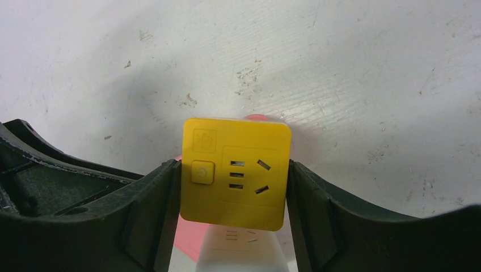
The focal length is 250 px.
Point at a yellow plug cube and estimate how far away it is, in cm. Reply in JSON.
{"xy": [234, 149], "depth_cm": 13.1}
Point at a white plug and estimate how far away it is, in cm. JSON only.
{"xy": [239, 249], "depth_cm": 16.0}
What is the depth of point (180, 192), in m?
0.136
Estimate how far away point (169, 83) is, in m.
0.267
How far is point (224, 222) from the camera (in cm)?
13.5
